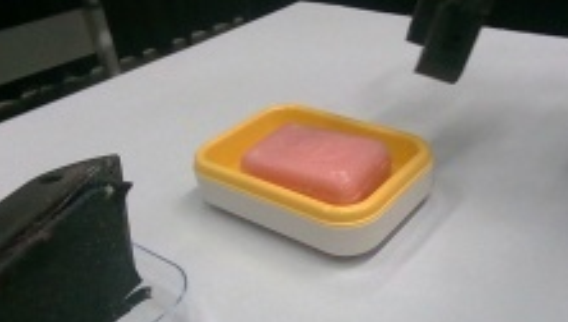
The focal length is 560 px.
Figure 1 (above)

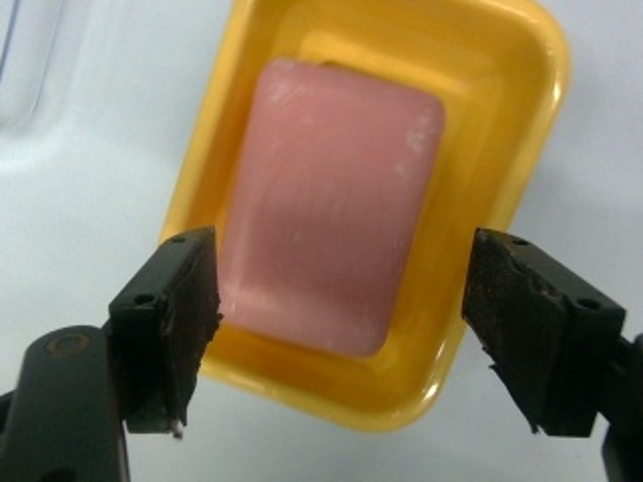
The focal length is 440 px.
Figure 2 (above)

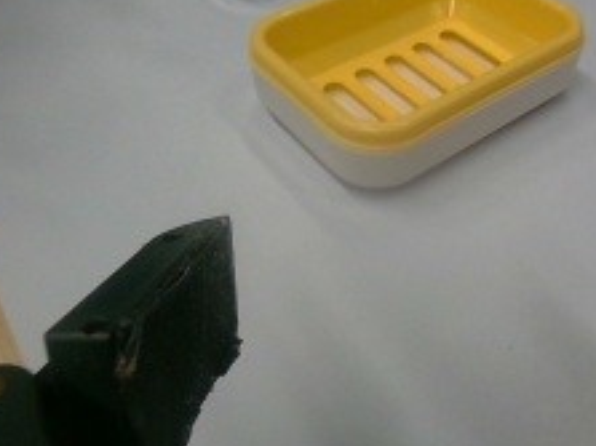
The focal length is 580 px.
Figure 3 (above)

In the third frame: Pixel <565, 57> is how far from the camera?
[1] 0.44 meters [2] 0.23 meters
2
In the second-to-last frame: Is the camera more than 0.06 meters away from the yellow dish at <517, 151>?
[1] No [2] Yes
2
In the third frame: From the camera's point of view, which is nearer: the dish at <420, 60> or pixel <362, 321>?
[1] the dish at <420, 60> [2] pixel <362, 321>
2
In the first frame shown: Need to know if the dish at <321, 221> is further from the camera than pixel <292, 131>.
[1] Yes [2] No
2
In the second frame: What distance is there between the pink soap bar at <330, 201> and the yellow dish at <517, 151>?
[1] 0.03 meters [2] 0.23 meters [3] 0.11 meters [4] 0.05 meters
4
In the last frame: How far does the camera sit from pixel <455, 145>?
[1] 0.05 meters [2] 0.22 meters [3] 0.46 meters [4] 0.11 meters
2
